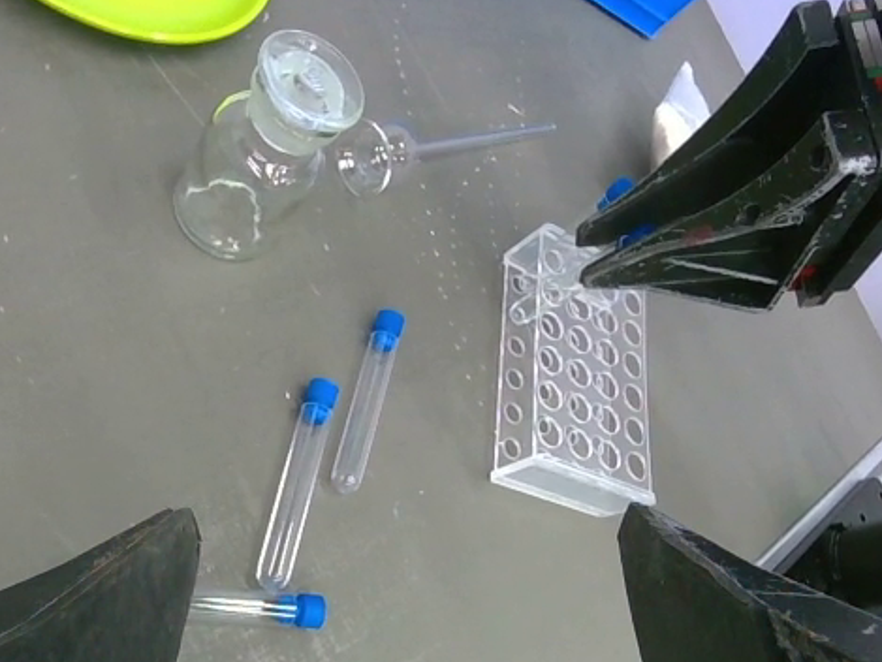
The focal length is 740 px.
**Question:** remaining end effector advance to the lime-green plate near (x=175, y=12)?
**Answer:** ~10.5 in

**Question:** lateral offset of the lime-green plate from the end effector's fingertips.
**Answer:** Left: 4.1 in

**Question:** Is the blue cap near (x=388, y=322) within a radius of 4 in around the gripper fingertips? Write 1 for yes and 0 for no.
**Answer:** 0

